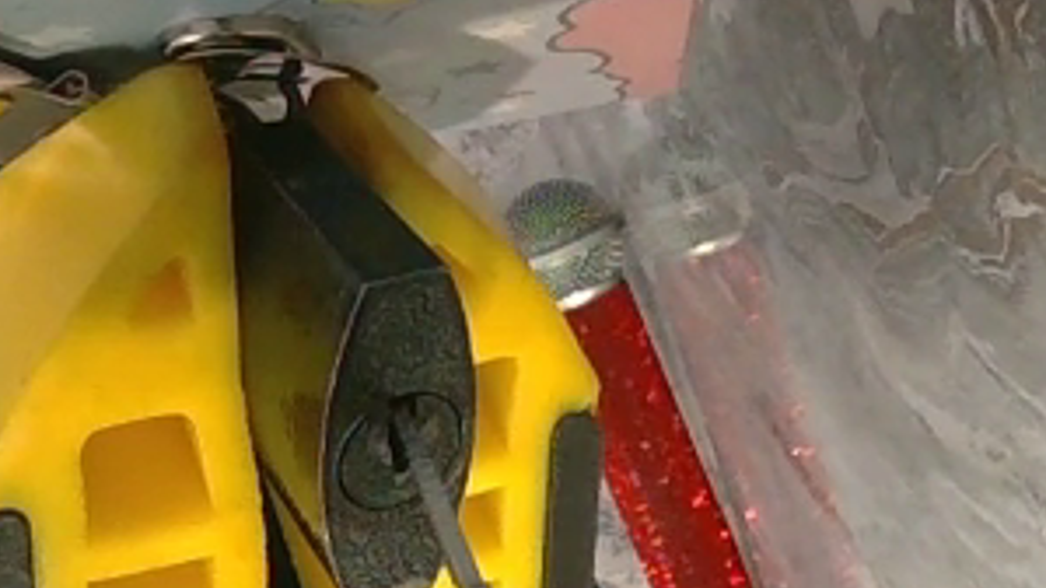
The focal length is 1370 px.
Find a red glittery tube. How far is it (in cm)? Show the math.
Location: (655, 477)
Edges: (625, 519), (709, 484)
Apparent size = √((709 − 625)² + (519 − 484)²) = 91 px
True size ≈ 3.6 cm
Distance = focal length × true size ÷ apparent size = 1370 × 3.6 ÷ 91 = 54.2 cm
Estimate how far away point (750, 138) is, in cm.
27.2
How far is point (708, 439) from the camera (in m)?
0.53
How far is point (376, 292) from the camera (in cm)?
10.2
